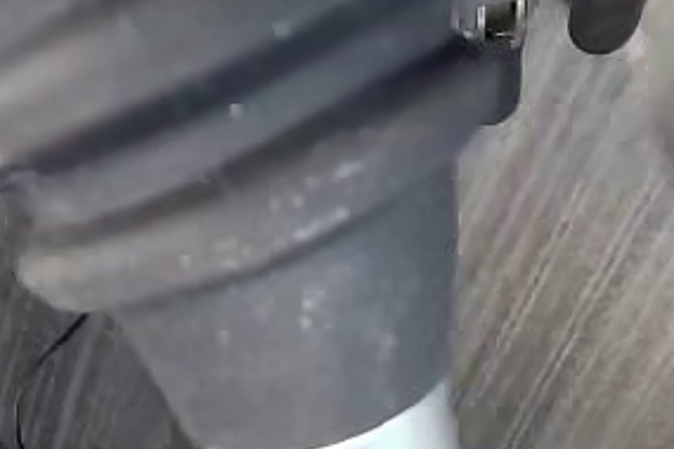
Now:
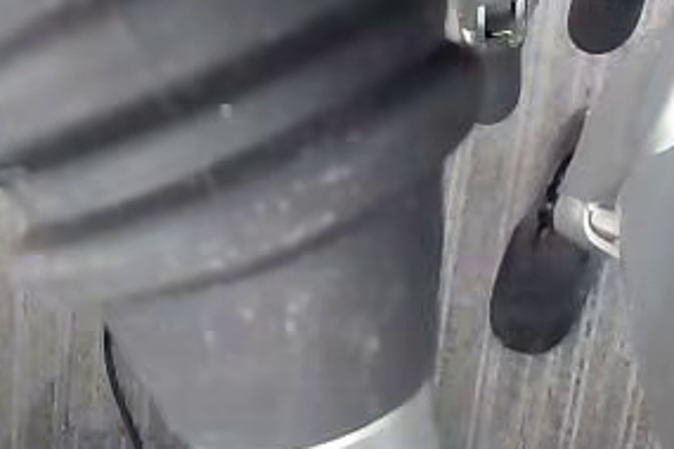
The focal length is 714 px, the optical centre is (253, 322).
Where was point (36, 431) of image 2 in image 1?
hidden
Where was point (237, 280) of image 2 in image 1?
moved
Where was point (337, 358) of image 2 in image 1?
moved
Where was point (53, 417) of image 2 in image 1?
hidden
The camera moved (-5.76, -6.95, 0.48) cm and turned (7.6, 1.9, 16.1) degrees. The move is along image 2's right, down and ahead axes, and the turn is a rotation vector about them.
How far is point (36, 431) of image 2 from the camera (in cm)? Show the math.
In image 1: hidden, so can't triangulate
Depth ≈ 73.8 cm
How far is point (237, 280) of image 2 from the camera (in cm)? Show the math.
In image 1: it moved, so can't triangulate
Depth ≈ 6.0 cm
